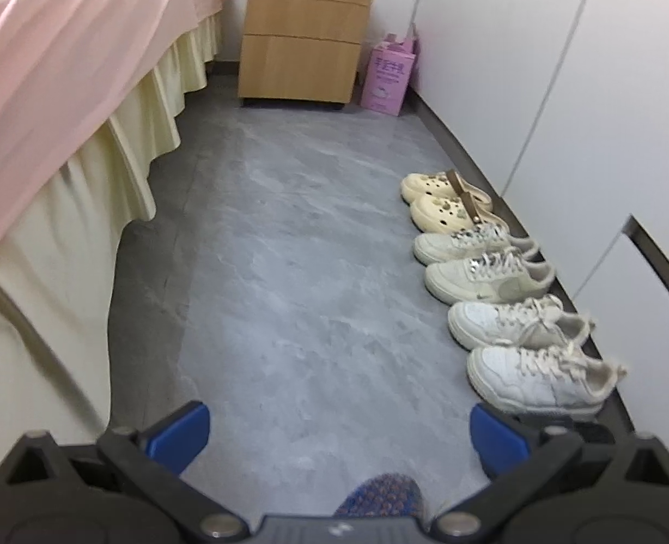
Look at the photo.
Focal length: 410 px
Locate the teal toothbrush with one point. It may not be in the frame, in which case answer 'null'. null
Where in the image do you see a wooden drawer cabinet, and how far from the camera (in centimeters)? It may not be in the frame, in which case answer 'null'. x=306, y=32, 116.5cm
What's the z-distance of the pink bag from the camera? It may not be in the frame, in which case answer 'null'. about 140.9cm
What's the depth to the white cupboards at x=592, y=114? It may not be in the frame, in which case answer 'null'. about 63.0cm
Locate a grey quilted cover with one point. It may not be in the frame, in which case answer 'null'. null
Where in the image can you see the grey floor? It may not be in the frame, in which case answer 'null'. x=303, y=288
